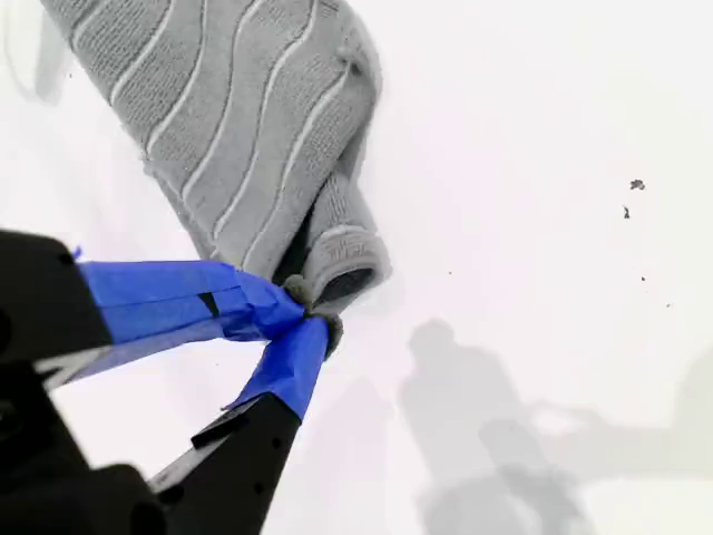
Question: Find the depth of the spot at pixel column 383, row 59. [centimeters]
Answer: Around 19.7 centimeters

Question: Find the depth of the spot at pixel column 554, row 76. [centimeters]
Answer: Around 16.4 centimeters

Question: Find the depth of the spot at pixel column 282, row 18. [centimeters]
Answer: Around 19.1 centimeters

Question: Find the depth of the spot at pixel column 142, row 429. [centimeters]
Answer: Around 29.7 centimeters

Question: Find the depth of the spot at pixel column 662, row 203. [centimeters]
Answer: Around 15.1 centimeters

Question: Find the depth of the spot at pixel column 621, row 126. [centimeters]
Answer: Around 15.4 centimeters

